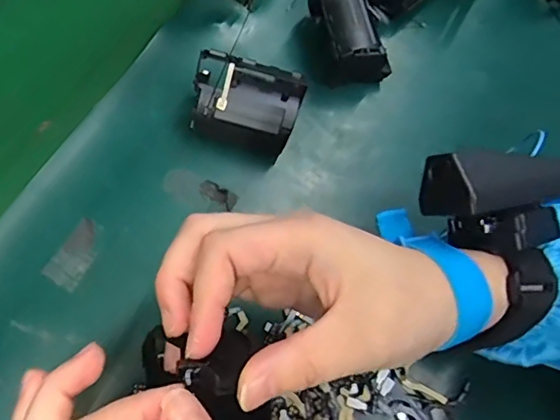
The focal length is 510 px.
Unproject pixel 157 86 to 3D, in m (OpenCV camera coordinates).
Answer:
(-0.089, -0.089, 0.355)

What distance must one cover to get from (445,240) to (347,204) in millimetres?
90

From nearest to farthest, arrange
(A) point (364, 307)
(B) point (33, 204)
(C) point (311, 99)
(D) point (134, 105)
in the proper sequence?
1. (A) point (364, 307)
2. (B) point (33, 204)
3. (D) point (134, 105)
4. (C) point (311, 99)

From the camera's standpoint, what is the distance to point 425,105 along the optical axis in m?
0.406

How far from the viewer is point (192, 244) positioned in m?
0.218

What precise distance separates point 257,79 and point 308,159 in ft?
0.226

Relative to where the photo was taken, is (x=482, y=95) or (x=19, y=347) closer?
(x=19, y=347)

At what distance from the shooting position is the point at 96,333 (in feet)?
0.939

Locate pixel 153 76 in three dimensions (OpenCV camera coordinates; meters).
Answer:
(-0.092, -0.098, 0.359)

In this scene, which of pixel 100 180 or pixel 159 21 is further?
pixel 159 21

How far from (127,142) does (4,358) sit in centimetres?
15.3

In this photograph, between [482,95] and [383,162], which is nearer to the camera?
[383,162]

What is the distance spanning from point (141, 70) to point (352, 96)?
0.512ft

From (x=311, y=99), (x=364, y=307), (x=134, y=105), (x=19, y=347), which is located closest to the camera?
(x=364, y=307)

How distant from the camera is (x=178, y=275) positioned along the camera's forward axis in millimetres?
214

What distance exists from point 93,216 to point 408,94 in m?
0.248

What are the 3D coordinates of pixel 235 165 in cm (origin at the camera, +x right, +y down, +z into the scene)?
(-3.2, -3.0, 34.7)

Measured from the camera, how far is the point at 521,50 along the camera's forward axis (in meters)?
0.448

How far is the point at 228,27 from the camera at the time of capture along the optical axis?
0.384 meters

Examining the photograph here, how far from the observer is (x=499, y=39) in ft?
1.471

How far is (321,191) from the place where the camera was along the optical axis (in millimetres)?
352

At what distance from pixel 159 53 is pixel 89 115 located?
0.073m

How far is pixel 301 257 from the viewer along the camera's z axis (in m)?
0.210
